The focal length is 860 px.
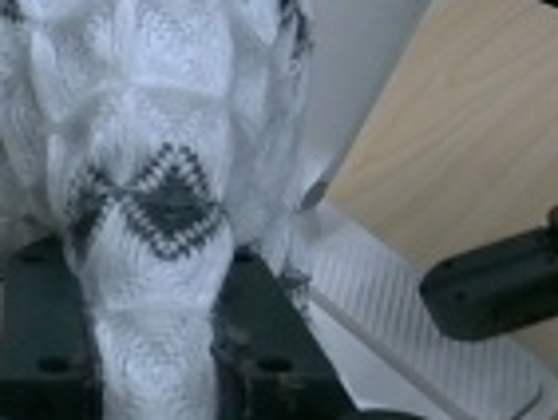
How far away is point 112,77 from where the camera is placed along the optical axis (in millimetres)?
88

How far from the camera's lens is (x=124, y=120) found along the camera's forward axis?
86 mm

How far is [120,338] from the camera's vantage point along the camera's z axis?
81 millimetres

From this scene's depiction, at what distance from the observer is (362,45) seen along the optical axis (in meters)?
0.309

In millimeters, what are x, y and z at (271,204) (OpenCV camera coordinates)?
(-1, -1, 113)

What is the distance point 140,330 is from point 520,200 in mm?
366

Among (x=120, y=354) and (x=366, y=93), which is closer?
(x=120, y=354)

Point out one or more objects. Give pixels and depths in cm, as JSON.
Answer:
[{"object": "knitted cloth", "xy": [96, 69], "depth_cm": 8.8}]

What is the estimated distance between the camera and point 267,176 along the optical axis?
0.359 feet

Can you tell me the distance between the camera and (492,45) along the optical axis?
532mm

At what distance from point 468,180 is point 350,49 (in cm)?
14.1

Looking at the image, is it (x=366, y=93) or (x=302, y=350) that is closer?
(x=302, y=350)

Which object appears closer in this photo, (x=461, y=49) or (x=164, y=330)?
(x=164, y=330)

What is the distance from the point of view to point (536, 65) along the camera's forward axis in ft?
1.714

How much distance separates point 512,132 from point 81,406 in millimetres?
418

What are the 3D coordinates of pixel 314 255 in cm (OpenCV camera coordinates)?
(1.2, 1.8, 34.8)

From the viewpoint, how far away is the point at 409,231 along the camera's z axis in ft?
1.299
